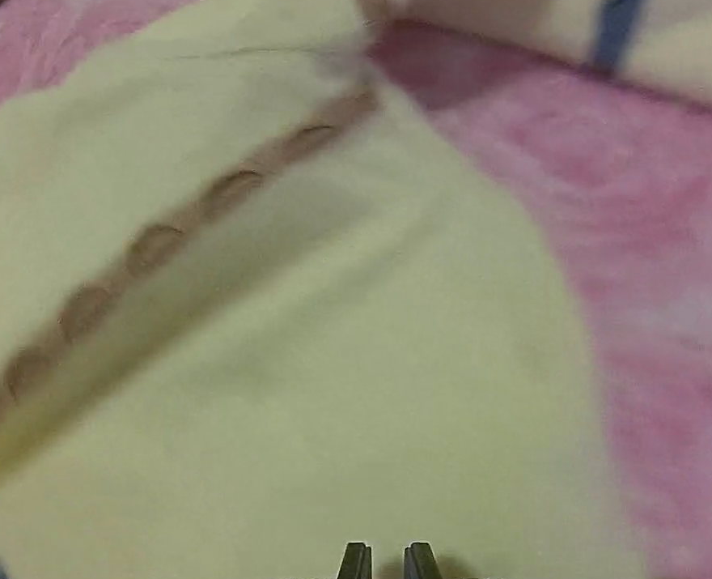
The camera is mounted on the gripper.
The camera sees the spot at (x=616, y=140) at a depth of 8.3 inches.
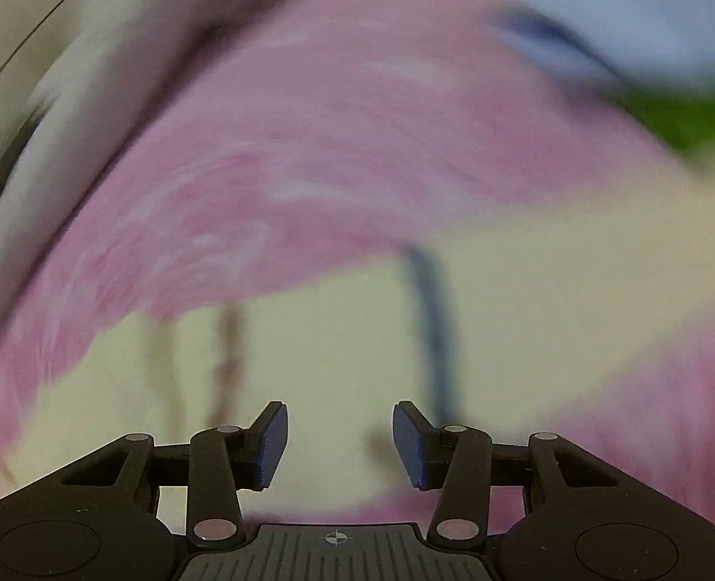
The camera sees the spot at (x=410, y=234) at a depth of 10.4 inches.
